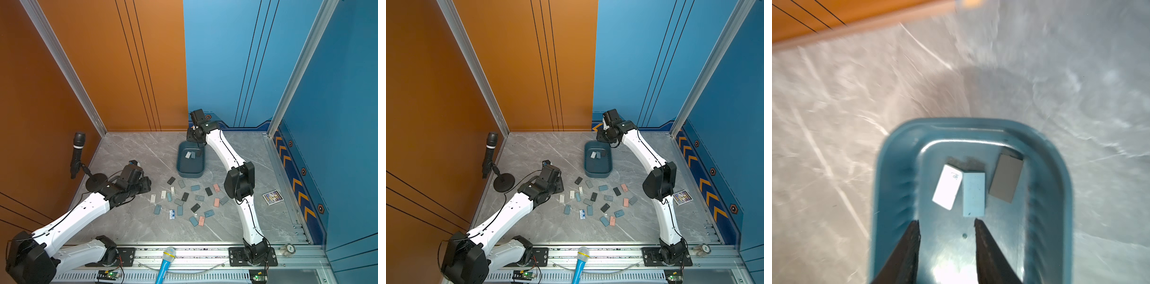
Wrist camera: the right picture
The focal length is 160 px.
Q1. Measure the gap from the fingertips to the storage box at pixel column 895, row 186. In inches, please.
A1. ~3.9 inches

